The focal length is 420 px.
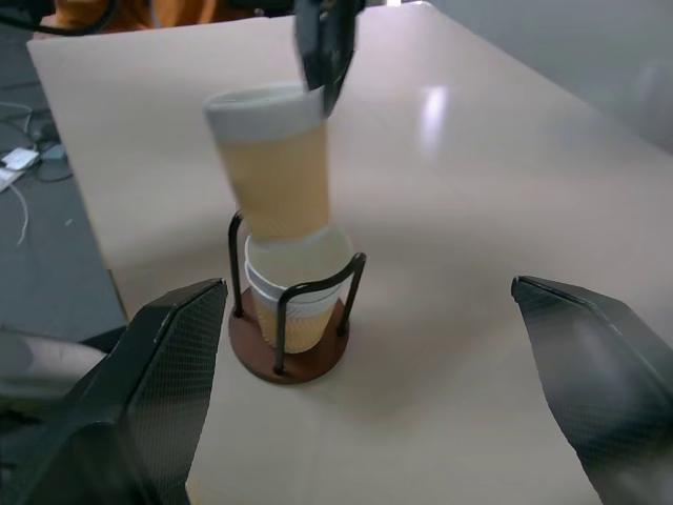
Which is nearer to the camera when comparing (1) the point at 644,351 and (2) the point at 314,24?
(1) the point at 644,351

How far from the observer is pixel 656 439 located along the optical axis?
0.200 ft

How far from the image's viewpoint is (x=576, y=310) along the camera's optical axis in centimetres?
7.8

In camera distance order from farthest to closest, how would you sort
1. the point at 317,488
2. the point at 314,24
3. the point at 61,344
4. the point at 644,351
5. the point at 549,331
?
1. the point at 61,344
2. the point at 317,488
3. the point at 314,24
4. the point at 549,331
5. the point at 644,351

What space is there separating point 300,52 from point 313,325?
0.177 m

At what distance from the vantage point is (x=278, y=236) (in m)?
0.250

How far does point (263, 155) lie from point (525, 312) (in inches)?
6.09

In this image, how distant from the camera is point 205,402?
8.6 cm

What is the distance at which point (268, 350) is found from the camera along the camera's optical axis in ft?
1.091

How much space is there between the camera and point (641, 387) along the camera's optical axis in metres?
0.064

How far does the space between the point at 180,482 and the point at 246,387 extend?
0.253 meters

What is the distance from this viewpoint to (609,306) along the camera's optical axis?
7.6 centimetres

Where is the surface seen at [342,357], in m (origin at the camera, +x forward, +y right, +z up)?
(0.340, 0.009, -0.085)

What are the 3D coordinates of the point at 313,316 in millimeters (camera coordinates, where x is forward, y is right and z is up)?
(286, -12, -43)

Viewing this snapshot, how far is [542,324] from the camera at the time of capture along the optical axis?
0.297 ft

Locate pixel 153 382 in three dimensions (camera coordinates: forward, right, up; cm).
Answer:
(6.4, -2.7, -2.0)

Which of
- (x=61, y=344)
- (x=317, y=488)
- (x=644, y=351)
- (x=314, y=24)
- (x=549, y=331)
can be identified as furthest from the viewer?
(x=61, y=344)

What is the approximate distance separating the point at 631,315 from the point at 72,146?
0.549 m

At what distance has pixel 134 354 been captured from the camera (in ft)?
0.216

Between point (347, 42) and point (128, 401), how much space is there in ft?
0.681

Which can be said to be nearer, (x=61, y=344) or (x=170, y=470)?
(x=170, y=470)

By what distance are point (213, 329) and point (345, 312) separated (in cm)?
25.3

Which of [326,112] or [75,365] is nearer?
[326,112]
